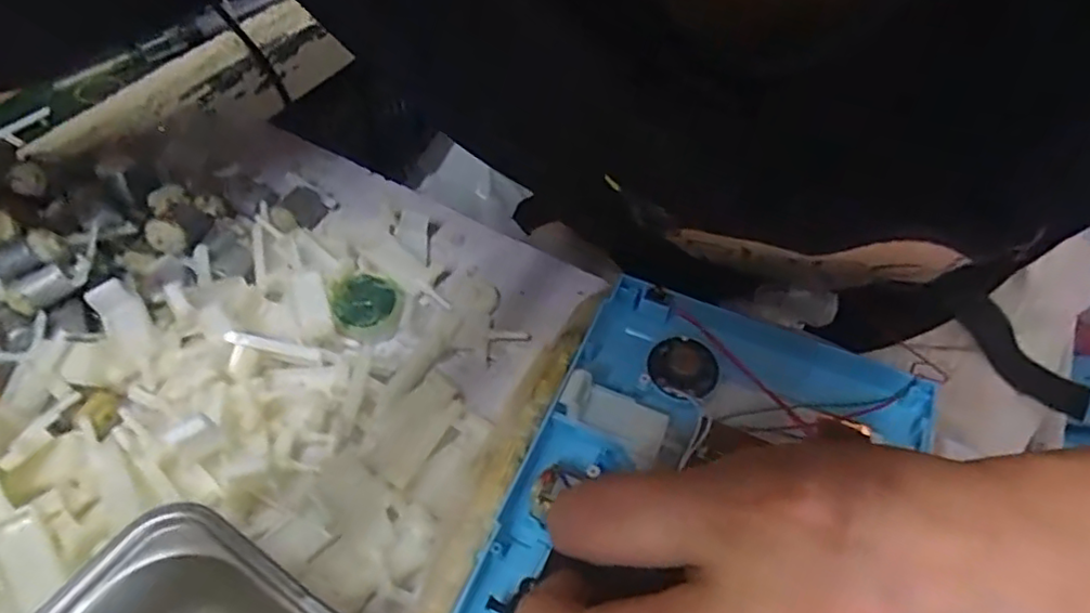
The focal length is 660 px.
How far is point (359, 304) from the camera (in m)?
0.315
